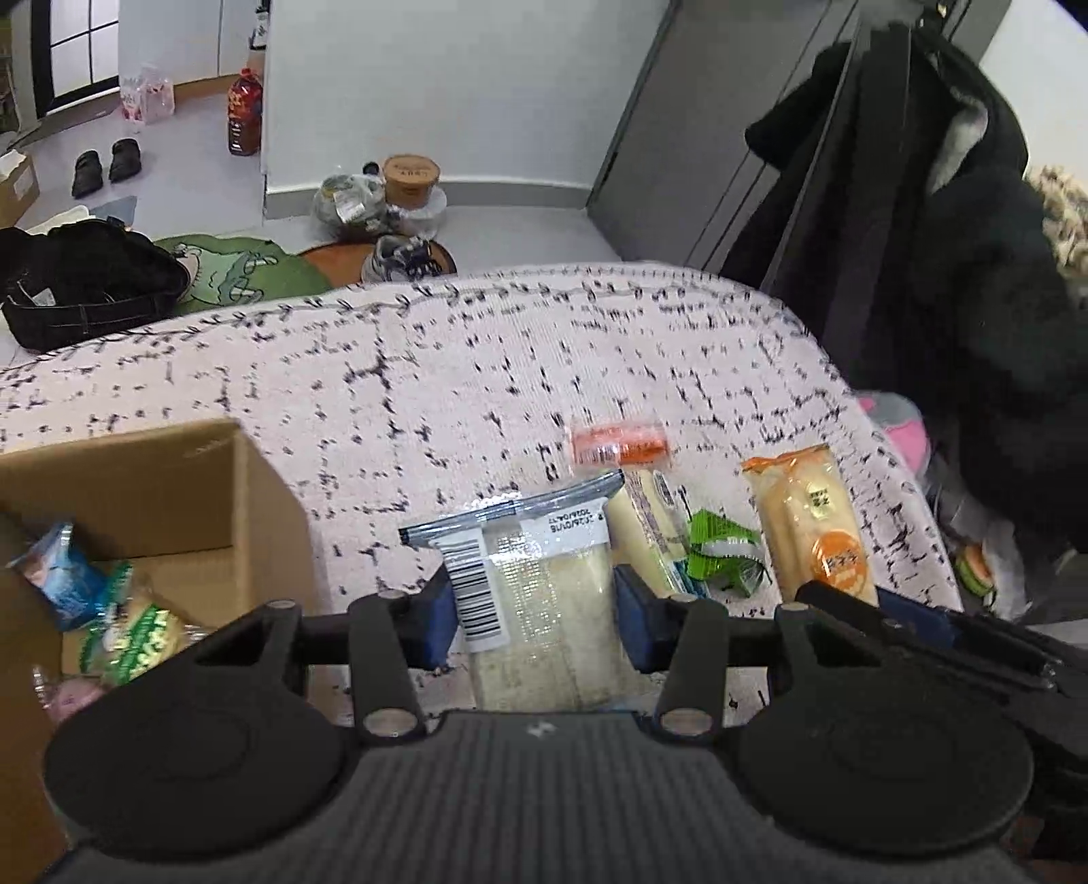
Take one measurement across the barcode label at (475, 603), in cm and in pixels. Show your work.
True size ≈ 3.3 cm
Edge pixels: (457, 533), (487, 649)
Size in pixels = √((487 - 457)² + (649 - 533)²) = 120 px
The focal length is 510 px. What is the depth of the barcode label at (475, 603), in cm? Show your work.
Distance = focal length × true size / size in pixels = 510 × 3.3 / 120 = 14.0 cm
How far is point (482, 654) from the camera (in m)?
0.13
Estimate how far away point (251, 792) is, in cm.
4.1
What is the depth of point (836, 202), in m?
0.36
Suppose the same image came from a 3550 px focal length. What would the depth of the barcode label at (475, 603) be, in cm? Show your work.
Distance = focal length × true size / size in pixels = 3550 × 3.3 / 120 = 97.6 cm
